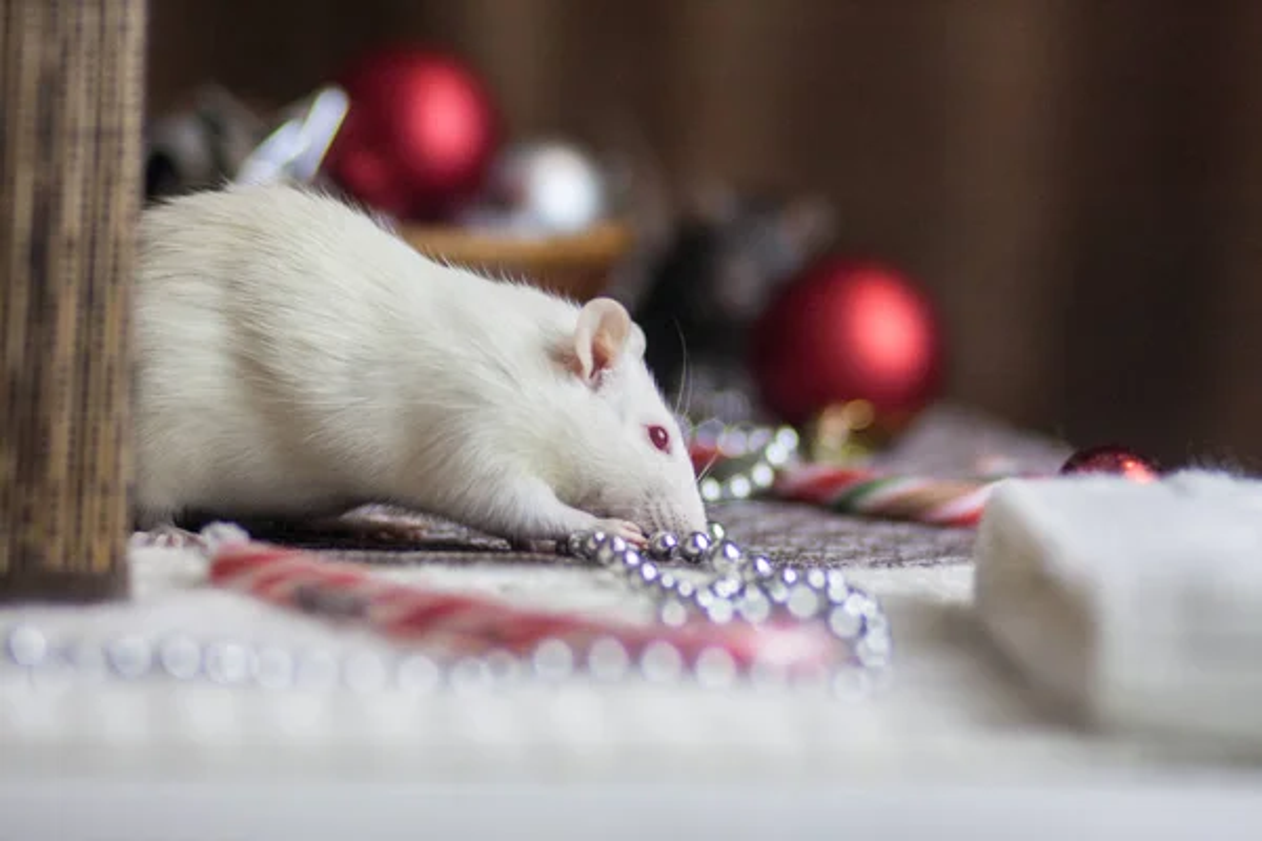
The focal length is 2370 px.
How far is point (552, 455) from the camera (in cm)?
63.3
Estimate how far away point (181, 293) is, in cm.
62.1
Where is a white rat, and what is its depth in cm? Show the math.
Position in the image: (381, 383)
Edge pixels: (137, 316), (688, 459)
Span in the image = sqrt((688 - 137)**2 + (459 - 316)**2) = 569 px
Physical span ~ 15.0 cm
Depth = focal length * physical span / span in the image = 2370 * 15.0 / 569 = 62.5 cm
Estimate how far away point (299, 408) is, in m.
0.617
